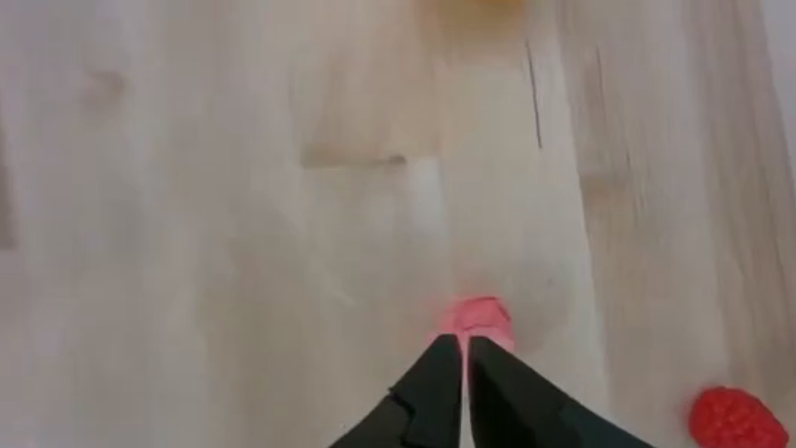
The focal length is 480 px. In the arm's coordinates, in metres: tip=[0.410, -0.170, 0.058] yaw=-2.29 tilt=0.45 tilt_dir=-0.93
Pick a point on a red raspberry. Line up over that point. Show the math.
Red raspberry: pixel (738, 423)
Where the gripper would land: (436, 342)
Error right in the picture: about 0.103 m
Error up in the picture: about -0.028 m
Picture right, in the arm's axes = (cos(yaw), sin(yaw)) = (cos(-2.29), sin(-2.29)) = (-0.659, -0.752)
Picture up, in the arm's axes = (-sin(yaw), cos(yaw)) = (0.752, -0.659)
Move = error right * picture right + error up * picture up = 0.103 * (-0.659, -0.752) + (-0.028) * (0.752, -0.659) = (-0.089, -0.059) m
New position = tip + move = (0.410, -0.170) + (-0.089, -0.059) = (0.321, -0.229) m
Distance to move = sqrt((-0.089)^2 + (-0.059)^2) = 0.107 m
Lined up already (within 0.02 m)? 0.107 >= 0.02, so no
